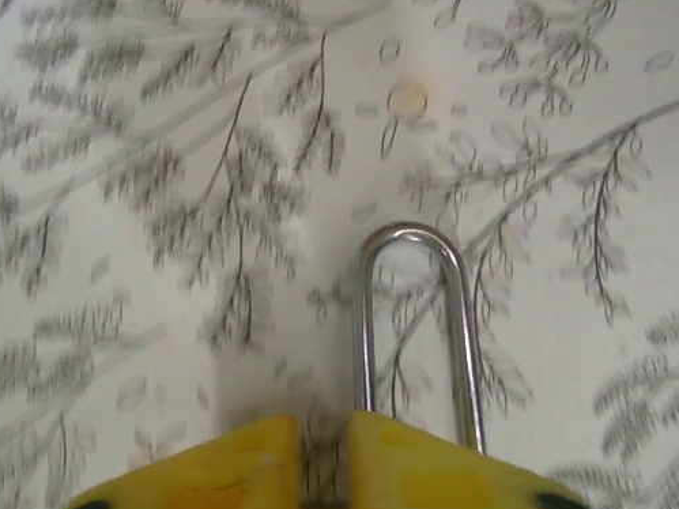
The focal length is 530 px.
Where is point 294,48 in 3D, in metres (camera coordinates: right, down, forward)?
(-0.011, -0.049, 0.125)

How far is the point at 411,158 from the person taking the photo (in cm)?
11.8

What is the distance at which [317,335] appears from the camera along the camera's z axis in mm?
109

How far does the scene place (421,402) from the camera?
0.106m

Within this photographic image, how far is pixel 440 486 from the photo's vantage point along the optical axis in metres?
0.073

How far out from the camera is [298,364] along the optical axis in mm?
108

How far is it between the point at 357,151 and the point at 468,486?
73mm

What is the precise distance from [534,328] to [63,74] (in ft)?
0.399

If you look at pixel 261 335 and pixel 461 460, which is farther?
pixel 261 335

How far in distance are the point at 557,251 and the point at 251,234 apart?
0.213 feet

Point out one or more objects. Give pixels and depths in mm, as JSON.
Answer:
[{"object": "flowery tablecloth", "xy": [78, 369], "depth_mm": 107}, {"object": "little brass padlock", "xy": [366, 328], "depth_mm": 107}]

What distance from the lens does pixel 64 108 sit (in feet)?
0.396

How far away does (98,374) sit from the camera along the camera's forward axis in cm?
10.7

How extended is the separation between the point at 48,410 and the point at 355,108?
92 millimetres

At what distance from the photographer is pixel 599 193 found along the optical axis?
0.383 feet

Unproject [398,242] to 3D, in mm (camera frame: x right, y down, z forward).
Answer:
(12, -2, 114)

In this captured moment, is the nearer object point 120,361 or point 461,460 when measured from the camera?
point 461,460

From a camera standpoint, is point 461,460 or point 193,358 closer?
point 461,460
